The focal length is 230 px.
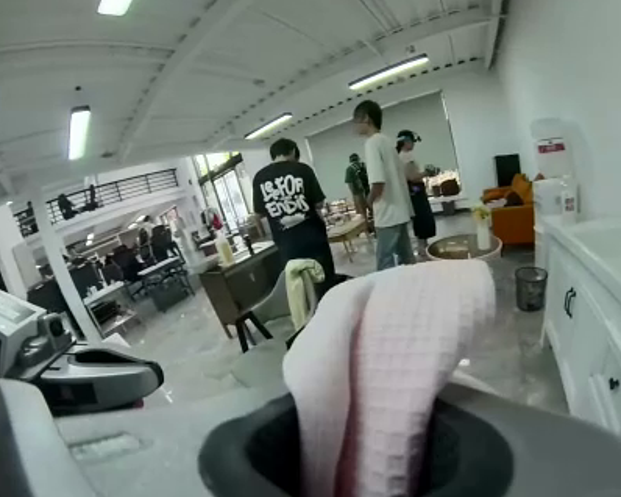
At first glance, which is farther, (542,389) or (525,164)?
(525,164)

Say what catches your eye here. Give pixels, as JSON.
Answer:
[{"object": "cloth", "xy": [383, 393]}]

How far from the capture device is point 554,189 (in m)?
1.20

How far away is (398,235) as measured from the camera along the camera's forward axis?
1.75 meters

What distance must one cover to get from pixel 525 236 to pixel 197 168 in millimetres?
6528

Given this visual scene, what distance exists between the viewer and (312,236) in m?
1.77

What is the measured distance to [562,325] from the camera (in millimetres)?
672

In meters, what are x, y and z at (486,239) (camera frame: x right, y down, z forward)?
(1.298, -0.074, 1.464)

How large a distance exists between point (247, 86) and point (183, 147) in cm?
207.5

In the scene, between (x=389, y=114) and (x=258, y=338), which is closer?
(x=258, y=338)

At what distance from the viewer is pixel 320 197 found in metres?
1.72

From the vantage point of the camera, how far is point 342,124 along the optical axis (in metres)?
5.30

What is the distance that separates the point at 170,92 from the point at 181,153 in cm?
196.5

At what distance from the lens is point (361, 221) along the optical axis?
13.642 feet

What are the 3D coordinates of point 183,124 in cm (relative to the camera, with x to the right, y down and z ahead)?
(-227.8, -214.2, 378.2)

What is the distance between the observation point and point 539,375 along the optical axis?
0.81 metres

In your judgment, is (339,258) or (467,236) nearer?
(467,236)

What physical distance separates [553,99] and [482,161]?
115.14 inches
